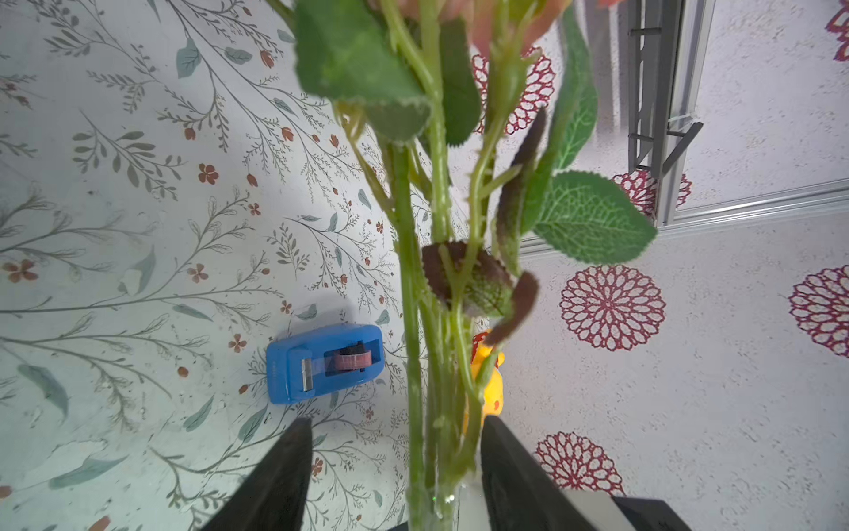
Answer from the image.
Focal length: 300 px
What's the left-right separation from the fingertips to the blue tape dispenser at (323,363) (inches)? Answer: 2.9 inches to the left
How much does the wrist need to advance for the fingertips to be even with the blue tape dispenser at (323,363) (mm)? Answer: 141 millimeters
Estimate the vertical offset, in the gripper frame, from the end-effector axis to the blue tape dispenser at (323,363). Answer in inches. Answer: 4.4 inches down
